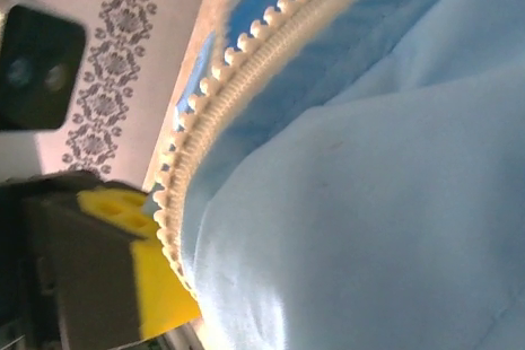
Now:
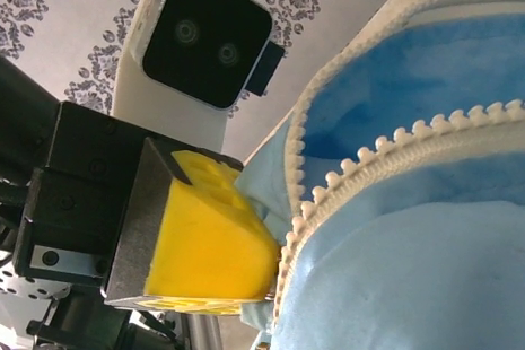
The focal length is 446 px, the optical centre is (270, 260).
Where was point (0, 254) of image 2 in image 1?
out of view
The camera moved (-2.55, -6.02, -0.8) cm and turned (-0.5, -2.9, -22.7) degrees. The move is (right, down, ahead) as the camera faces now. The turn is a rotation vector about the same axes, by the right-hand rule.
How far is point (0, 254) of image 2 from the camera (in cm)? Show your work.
Match in image 1: out of view, so can't triangulate
Depth ≈ 27.0 cm
